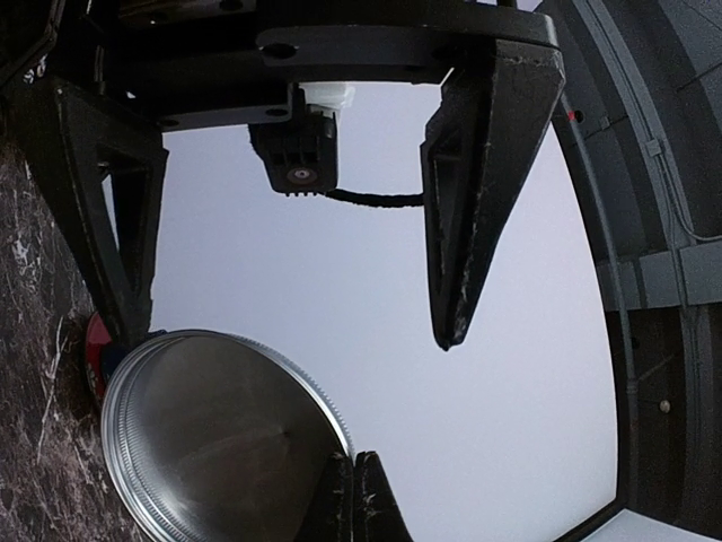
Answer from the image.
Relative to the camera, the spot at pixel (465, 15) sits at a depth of 68 millimeters.
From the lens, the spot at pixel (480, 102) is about 75 millimeters away.
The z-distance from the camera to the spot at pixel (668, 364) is 2008 millimeters.
